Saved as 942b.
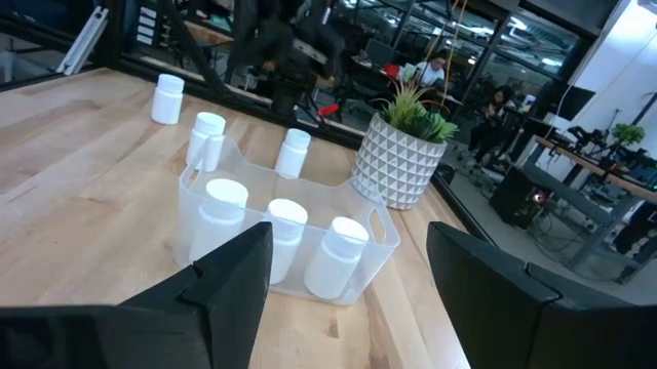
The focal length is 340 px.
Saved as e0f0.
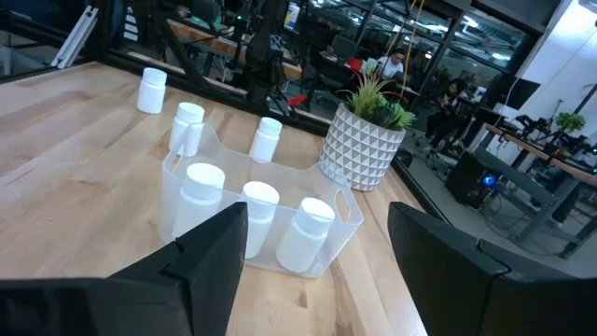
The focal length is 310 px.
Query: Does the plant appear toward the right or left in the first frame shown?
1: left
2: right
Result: 2
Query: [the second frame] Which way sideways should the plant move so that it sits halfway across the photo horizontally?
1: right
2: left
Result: 2
